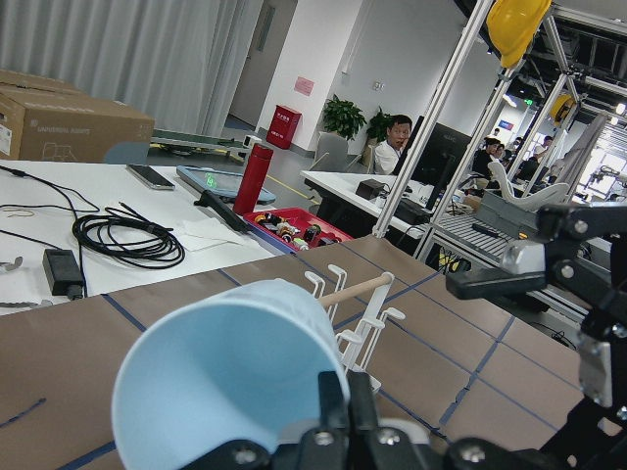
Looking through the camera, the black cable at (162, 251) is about 1.005 metres away.
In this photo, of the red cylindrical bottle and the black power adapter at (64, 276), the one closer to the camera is the black power adapter.
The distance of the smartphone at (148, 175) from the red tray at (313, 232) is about 0.528 metres.
